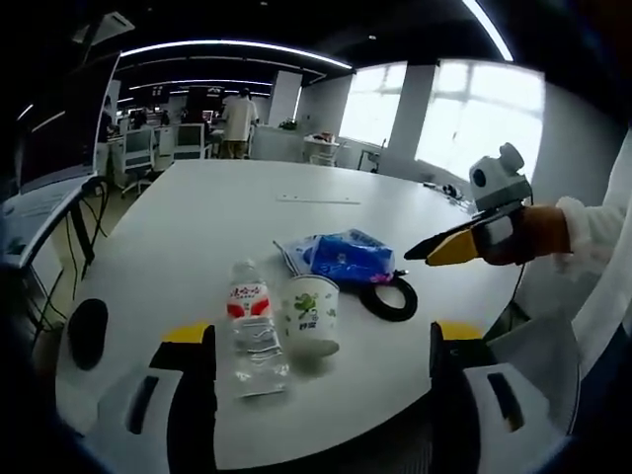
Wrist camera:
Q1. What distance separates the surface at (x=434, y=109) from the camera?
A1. around 229.9 cm

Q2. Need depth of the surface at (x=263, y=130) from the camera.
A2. around 160.1 cm

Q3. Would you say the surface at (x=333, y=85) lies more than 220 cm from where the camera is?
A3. yes

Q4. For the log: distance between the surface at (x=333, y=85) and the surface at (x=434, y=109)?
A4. around 339.2 cm

